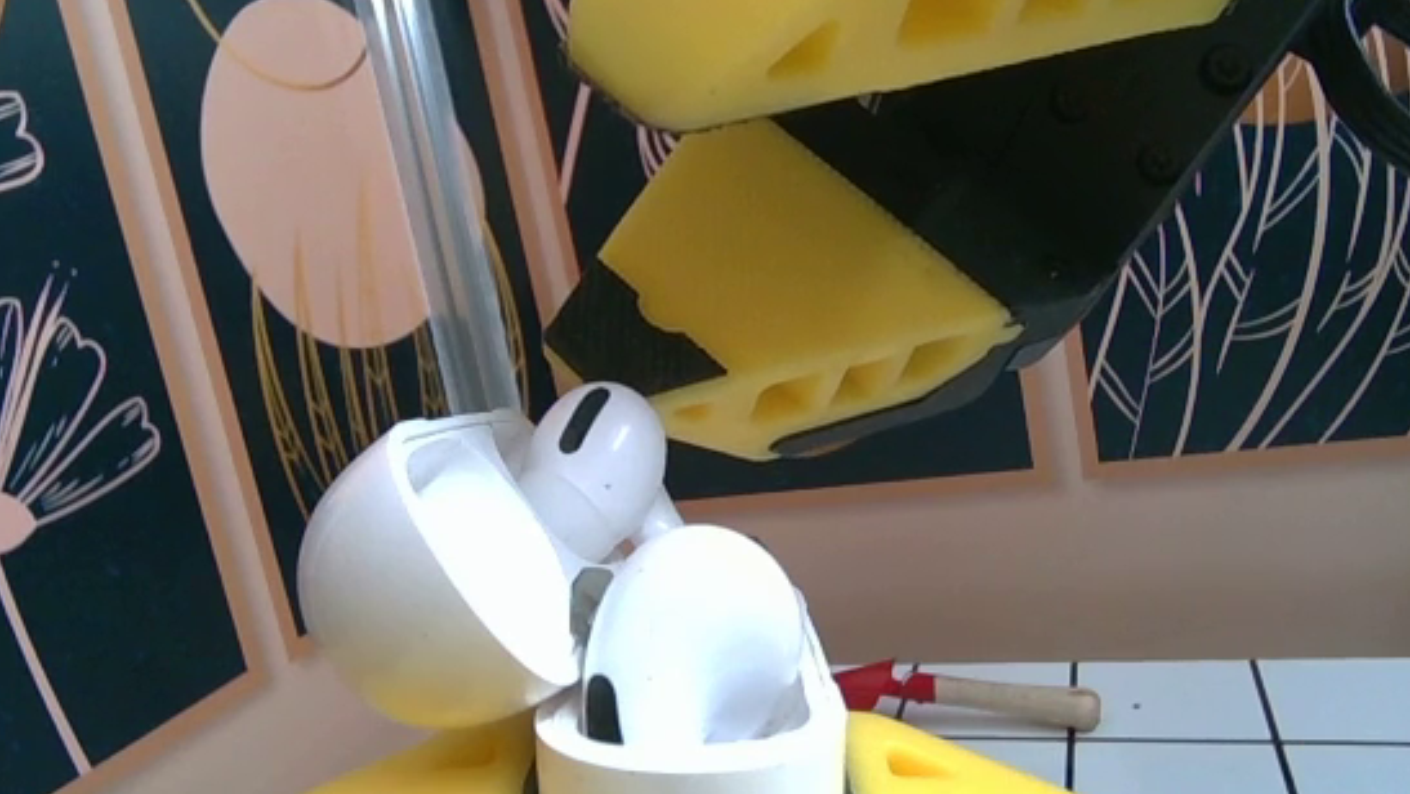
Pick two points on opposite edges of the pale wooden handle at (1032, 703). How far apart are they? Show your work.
Real size ≈ 8.9 cm
Edge pixels: (935, 691), (1098, 712)
Size in pixels = sqrt((1098 - 935)^2 + (712 - 691)^2) = 164 px
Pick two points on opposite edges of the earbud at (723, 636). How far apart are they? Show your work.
Real size ≈ 1.6 cm
Edge pixels: (589, 636), (802, 636)
Size in pixels = 802 - 589 = 213 px
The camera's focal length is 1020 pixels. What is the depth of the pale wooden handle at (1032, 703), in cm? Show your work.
Depth = focal length * real size / size in pixels = 1020 * 8.9 / 164 = 55.4 cm
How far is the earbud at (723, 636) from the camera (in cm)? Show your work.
Depth = focal length * real size / size in pixels = 1020 * 1.6 / 213 = 7.7 cm
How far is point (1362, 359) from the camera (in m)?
0.606
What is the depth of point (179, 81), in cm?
60.4
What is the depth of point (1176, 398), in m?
0.649
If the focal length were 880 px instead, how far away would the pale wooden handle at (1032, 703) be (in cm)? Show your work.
Depth = focal length * real size / size in pixels = 880 * 8.9 / 164 = 47.8 cm
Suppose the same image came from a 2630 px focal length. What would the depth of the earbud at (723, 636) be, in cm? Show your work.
Depth = focal length * real size / size in pixels = 2630 * 1.6 / 213 = 19.8 cm
